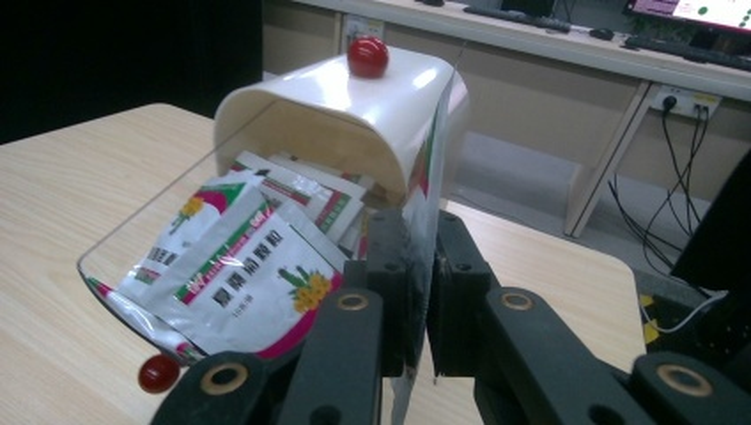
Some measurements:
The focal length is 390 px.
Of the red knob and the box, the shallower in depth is the box.
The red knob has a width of 0.026 m.
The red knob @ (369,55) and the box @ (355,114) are 0.072 m apart.
